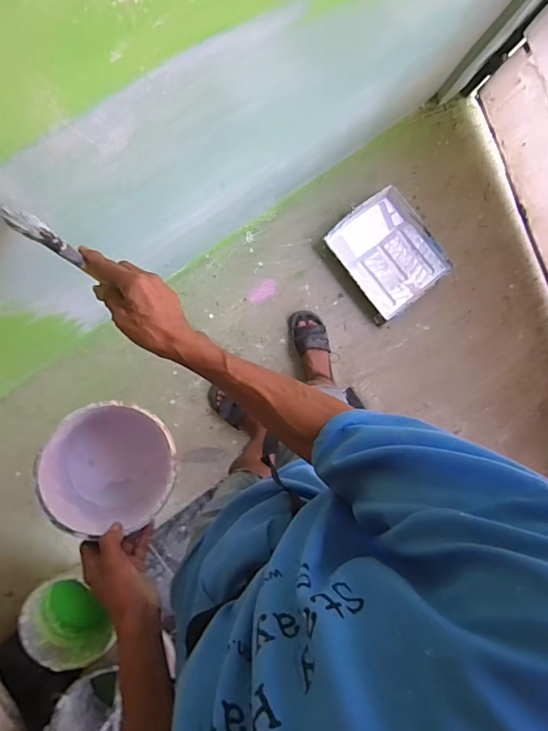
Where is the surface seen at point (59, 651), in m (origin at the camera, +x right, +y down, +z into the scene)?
(-0.598, 0.794, 1.307)

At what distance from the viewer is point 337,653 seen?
24.2 cm

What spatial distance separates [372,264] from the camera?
140.6cm

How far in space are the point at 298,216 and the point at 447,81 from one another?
628 millimetres

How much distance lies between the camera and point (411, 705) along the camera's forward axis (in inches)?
7.76

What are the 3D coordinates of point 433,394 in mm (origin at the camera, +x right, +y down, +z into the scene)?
(534, 90, 1462)

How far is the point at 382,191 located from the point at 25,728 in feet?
6.350

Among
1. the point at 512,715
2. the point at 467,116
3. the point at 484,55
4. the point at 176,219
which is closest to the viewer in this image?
the point at 512,715

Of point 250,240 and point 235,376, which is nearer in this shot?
point 235,376

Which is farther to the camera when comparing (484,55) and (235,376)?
(484,55)

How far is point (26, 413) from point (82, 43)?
124.8 cm

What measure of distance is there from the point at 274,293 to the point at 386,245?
0.401m

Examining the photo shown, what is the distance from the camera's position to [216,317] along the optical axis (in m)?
1.392

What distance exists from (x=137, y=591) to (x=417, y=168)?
1.434 meters

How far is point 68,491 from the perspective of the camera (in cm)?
69.6

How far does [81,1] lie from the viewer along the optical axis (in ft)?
1.010

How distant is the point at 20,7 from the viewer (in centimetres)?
28.8

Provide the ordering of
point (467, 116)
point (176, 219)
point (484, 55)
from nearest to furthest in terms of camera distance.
point (176, 219) → point (484, 55) → point (467, 116)

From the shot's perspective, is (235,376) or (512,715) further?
(235,376)

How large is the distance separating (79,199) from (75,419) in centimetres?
29.5

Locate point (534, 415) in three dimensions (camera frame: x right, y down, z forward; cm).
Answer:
(89.3, 16.5, 149.6)

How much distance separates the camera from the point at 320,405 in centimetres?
43.9

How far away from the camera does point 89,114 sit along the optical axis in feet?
1.439
